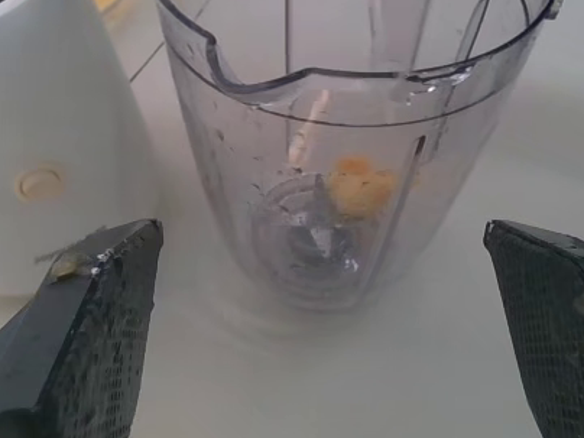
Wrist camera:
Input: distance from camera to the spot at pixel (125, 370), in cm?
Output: Around 8 centimetres.
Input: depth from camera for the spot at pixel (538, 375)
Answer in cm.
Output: Around 9 centimetres.
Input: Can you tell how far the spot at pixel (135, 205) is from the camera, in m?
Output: Around 0.29 metres.
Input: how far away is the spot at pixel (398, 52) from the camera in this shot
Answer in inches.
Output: Around 10 inches.
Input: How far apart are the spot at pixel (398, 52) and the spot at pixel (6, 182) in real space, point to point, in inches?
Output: Around 7 inches.
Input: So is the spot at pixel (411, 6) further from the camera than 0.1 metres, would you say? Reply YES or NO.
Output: YES.
